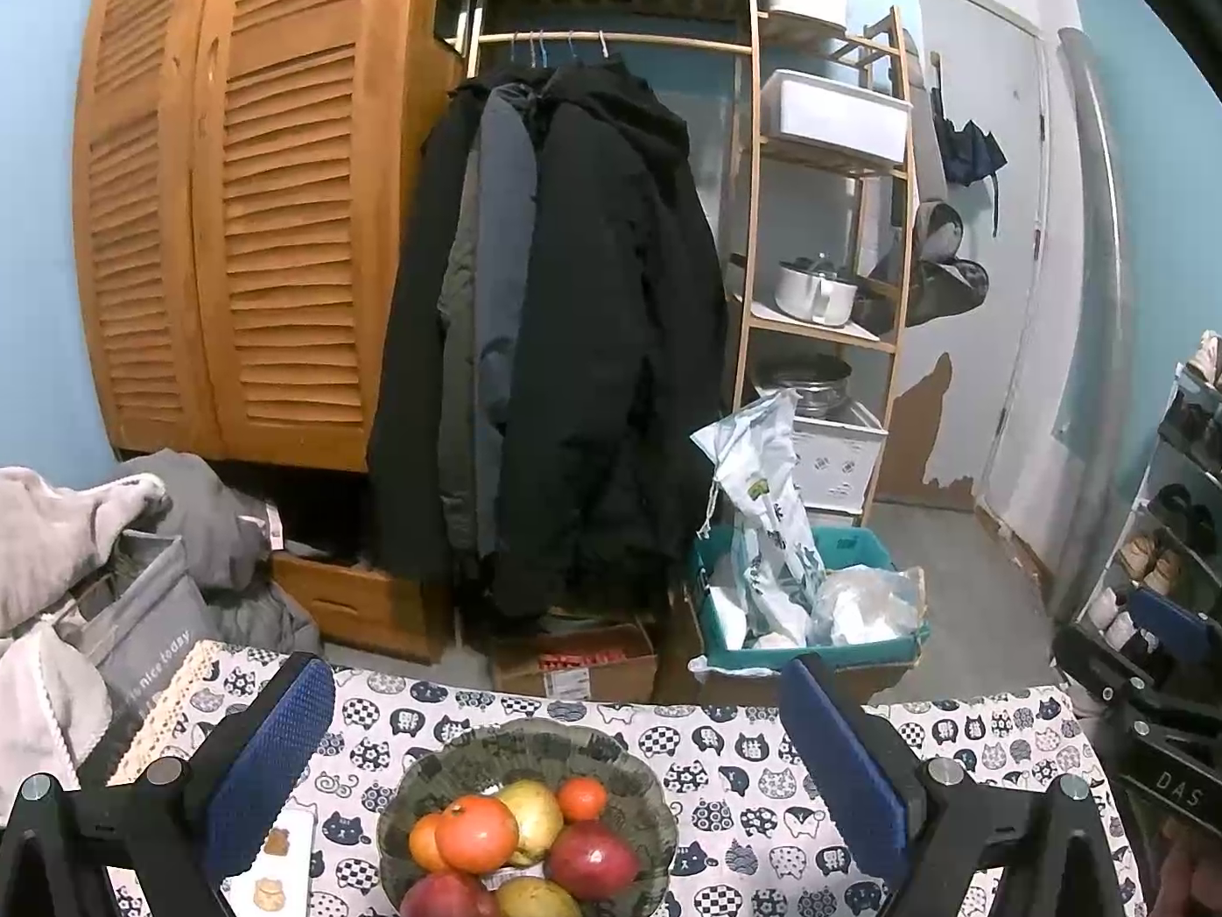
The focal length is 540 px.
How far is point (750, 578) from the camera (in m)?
0.71
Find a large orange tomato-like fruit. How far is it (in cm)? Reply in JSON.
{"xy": [476, 831], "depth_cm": 32.6}
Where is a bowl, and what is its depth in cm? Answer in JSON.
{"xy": [481, 760], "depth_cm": 48.1}
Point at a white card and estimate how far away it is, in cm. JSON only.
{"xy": [267, 895], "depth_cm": 32.0}
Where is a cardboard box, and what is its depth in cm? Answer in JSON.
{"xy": [607, 666], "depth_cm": 86.9}
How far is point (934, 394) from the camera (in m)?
1.51
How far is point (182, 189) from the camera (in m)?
0.61
